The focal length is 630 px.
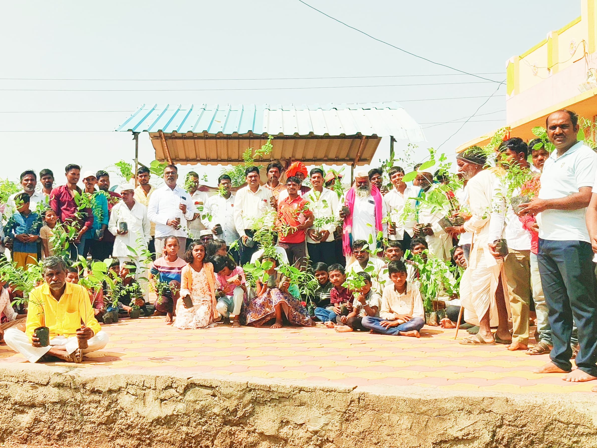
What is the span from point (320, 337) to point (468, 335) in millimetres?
1410

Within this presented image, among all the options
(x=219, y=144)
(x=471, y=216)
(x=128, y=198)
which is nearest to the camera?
(x=471, y=216)

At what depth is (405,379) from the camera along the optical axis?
14.2 ft

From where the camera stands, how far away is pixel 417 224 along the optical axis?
780 cm

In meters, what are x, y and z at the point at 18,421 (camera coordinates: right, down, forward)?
(-1.91, 1.35, 4.17)

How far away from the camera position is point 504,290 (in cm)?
579

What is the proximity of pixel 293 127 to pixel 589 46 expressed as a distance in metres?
6.71

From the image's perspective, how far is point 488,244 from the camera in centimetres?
552

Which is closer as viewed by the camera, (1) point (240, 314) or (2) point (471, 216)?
(2) point (471, 216)

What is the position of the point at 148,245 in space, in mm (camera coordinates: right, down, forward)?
(-2128, 299, 8809)

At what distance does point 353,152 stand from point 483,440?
8.29m

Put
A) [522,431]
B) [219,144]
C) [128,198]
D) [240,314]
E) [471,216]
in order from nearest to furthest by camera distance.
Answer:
[522,431], [471,216], [240,314], [128,198], [219,144]

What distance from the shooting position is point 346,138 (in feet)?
34.7

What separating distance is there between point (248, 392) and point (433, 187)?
10.5 ft

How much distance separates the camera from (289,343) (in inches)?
227

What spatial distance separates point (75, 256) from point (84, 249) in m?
0.18

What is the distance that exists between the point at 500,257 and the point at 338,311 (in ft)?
6.58

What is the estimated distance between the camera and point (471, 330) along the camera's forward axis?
6279 millimetres

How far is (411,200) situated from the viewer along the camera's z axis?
323 inches

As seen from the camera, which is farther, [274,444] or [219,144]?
[219,144]

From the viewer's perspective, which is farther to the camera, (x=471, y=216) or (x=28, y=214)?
(x=28, y=214)

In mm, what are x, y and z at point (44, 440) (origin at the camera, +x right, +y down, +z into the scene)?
(-1727, 1476, 4174)

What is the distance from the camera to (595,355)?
4184 mm
